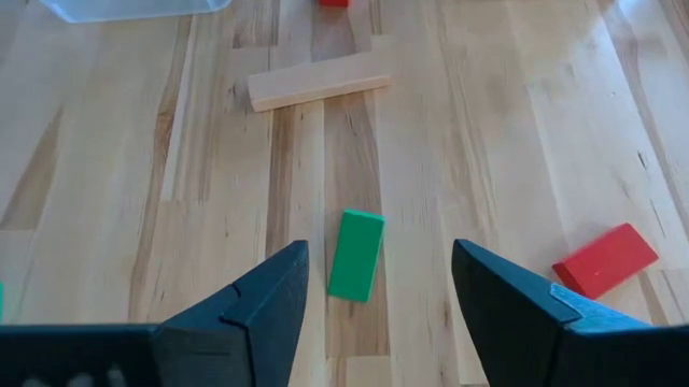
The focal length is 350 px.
Suppose the camera were aimed squarely at the plain light wooden block seen at (314, 81). Which way, right or left, should it pan to center the red block seen at (618, 254)?
Answer: right
Splitting the photo into two halves along a vertical line through the gripper, is the red block seen at (618, 254) missing from the left or right part?
Answer: left
Rejecting the object shown lower in the frame, which of the plain light wooden block seen at (314, 81) or the green block seen at (352, 274) would be chosen?
Answer: the plain light wooden block
Suppose a haze effect is added that grows stronger toward the top of the picture; which of the red block seen at (618, 254) or the plain light wooden block seen at (314, 81) looks hazier?
Answer: the plain light wooden block
